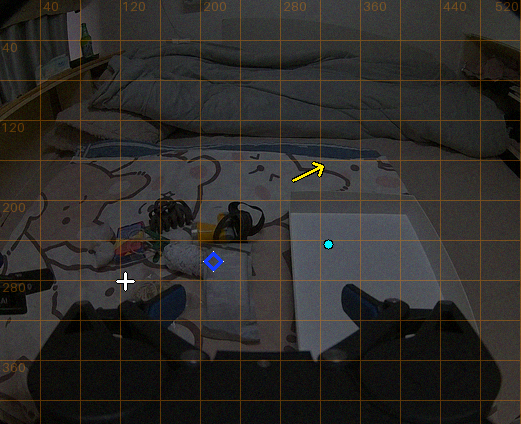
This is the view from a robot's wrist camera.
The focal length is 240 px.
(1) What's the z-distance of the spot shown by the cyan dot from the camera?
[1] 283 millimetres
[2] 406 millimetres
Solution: 2
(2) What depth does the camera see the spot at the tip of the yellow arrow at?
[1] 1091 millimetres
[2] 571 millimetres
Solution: 2
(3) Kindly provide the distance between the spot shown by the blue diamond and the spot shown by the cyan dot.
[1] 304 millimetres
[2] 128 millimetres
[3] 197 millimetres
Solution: 3
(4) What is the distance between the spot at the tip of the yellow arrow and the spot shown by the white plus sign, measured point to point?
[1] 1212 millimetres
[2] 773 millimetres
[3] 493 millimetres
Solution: 3
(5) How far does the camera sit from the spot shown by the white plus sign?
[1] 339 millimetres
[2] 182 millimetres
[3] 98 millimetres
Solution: 1
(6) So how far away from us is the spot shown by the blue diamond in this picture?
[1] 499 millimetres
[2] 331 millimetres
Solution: 2
